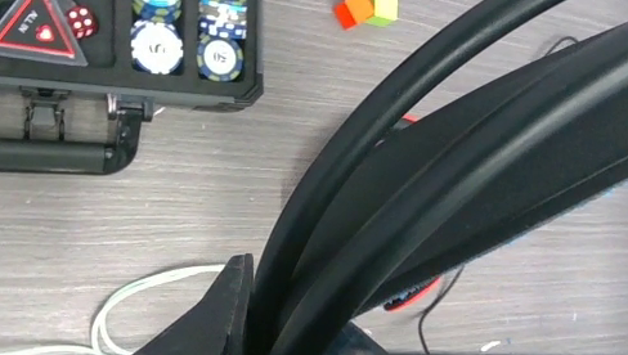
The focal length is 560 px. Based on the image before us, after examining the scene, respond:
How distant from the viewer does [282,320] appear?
0.095 m

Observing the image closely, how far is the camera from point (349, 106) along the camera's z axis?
56.6 cm

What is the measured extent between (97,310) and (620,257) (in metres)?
0.665

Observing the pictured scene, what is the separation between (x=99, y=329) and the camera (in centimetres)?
43.6

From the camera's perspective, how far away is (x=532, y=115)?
69 mm

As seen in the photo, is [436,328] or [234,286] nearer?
[234,286]

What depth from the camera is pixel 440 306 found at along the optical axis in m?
0.608

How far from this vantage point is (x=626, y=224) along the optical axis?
768 mm

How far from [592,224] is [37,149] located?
0.658 metres

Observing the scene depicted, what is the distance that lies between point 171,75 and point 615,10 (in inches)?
25.33

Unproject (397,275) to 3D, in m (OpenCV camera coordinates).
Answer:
(0.012, 0.015, 0.083)

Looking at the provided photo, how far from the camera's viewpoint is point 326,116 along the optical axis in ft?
1.811

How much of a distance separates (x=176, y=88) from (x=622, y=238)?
632 millimetres

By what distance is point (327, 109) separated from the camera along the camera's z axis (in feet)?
1.816

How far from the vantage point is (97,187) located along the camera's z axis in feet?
1.459

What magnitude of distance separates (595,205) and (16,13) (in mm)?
689

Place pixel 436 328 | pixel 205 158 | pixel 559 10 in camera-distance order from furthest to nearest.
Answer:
pixel 559 10 → pixel 436 328 → pixel 205 158

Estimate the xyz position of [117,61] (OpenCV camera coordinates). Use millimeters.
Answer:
(-147, -87, 409)

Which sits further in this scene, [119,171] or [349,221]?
[119,171]

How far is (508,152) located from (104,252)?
0.427 m

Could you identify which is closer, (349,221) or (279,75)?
(349,221)

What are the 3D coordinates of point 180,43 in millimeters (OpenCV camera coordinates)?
(-105, -106, 437)

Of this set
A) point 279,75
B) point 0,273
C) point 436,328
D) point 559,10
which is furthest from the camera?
point 559,10
